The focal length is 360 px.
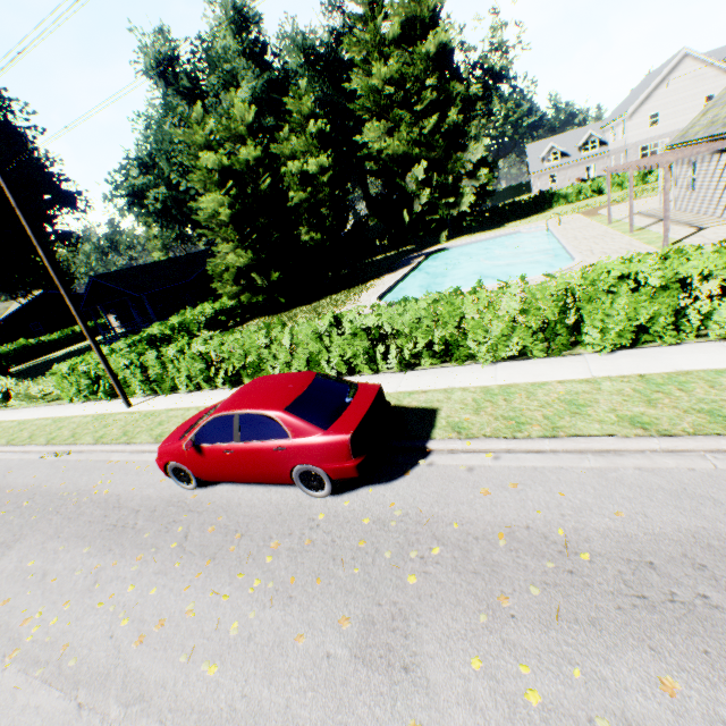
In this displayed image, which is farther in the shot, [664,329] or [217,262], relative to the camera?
[217,262]

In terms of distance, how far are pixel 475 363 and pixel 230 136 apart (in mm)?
24811

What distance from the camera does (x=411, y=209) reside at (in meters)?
38.5

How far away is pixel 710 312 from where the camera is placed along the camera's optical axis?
22.6 feet

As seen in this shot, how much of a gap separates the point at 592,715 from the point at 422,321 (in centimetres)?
709

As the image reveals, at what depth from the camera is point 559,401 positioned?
6496mm

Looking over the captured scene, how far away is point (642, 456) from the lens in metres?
4.99

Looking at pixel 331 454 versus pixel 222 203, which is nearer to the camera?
pixel 331 454

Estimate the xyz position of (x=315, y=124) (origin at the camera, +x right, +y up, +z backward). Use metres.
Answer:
(-4.25, 21.54, -32.75)

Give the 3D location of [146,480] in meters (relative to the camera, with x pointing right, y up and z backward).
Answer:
(-4.79, -2.60, -8.05)

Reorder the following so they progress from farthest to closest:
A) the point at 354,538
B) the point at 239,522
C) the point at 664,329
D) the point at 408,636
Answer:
the point at 664,329, the point at 239,522, the point at 354,538, the point at 408,636

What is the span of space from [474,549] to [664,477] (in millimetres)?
2609

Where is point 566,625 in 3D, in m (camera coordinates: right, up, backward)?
(1.89, -2.44, -3.37)

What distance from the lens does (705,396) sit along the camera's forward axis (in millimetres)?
5598

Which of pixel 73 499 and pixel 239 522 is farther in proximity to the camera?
pixel 73 499

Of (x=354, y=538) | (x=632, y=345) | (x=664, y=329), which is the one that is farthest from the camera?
(x=632, y=345)

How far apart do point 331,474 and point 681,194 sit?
2529 centimetres

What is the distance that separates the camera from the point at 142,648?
430 centimetres

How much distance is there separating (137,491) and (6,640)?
294 cm

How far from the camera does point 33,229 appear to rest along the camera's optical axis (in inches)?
433

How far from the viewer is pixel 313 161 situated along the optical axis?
32469mm

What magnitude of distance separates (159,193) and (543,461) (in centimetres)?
4719

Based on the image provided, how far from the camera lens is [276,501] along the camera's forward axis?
6.16 m
